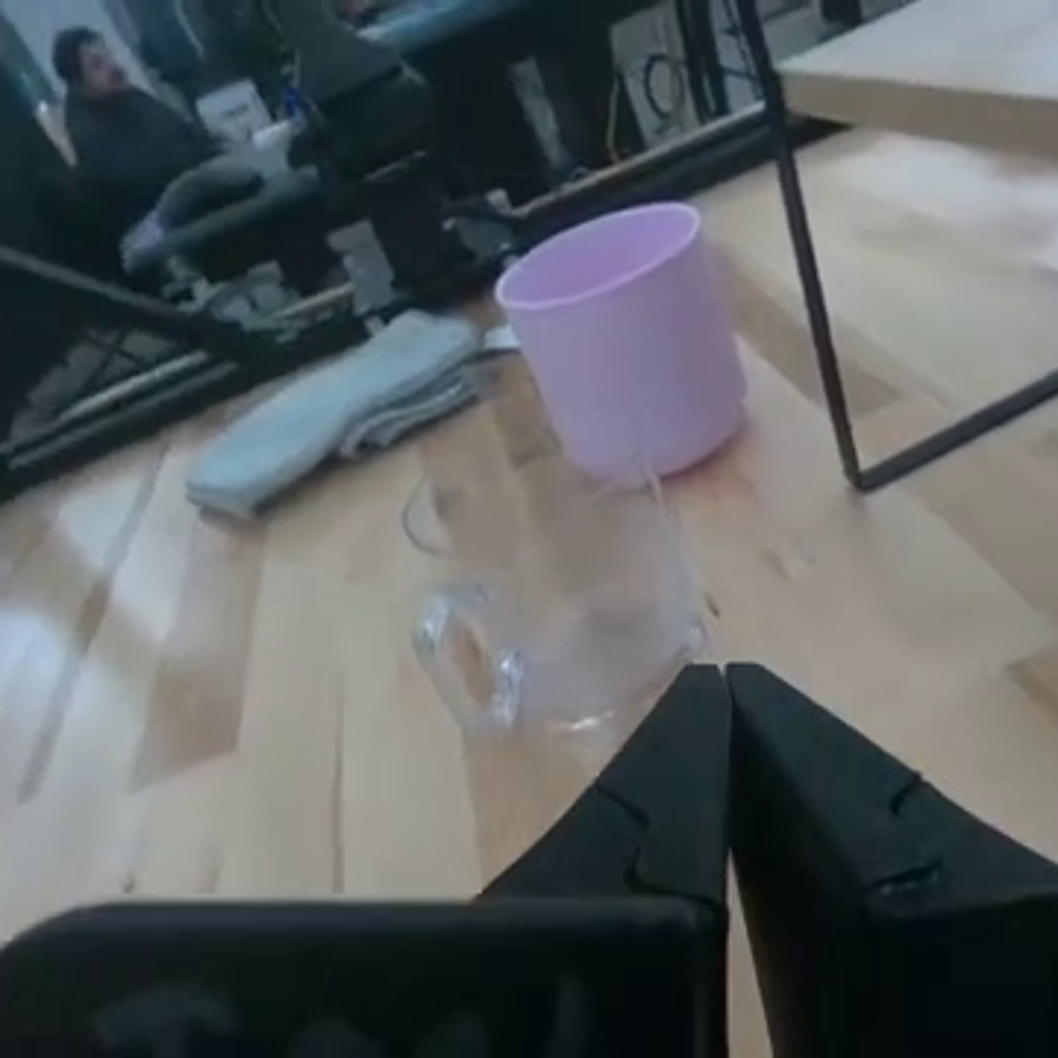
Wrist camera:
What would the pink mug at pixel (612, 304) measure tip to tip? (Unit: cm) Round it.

12

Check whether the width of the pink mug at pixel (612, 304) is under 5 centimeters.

no

